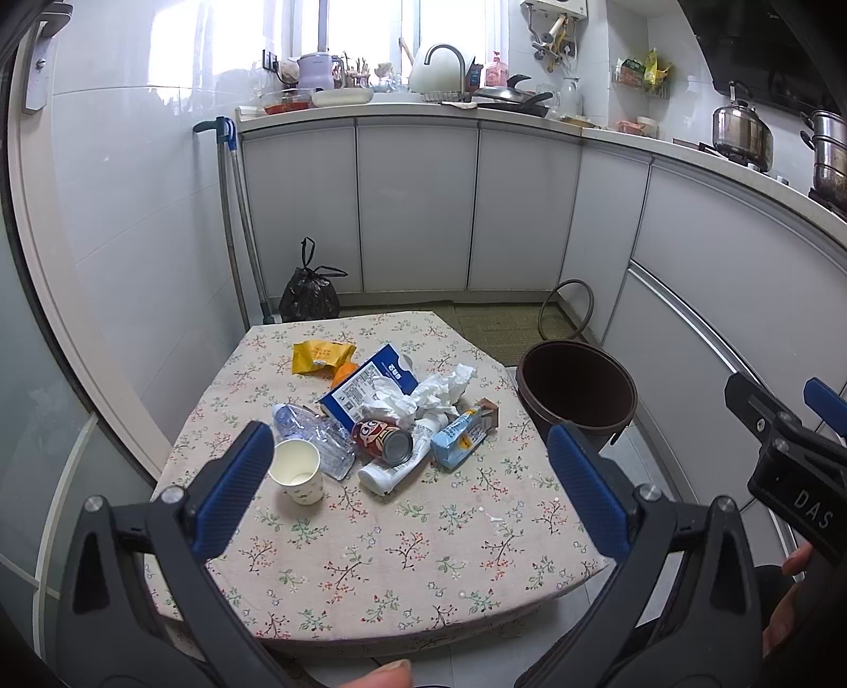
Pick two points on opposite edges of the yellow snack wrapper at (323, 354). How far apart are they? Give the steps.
Actual size ≈ 12.3 cm
Endpoints: (293, 358), (355, 350)
Size in pixels = √((355 - 293)² + (358 - 350)²) = 63 px
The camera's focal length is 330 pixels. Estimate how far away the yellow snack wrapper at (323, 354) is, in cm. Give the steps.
Depth = focal length × actual size / size in pixels = 330 × 12.3 / 63 = 64.4 cm
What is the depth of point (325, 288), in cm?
103.8
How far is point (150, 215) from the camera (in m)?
0.48
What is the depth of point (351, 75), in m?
1.17
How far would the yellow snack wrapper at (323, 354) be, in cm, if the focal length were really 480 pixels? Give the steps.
Depth = focal length × actual size / size in pixels = 480 × 12.3 / 63 = 93.7 cm
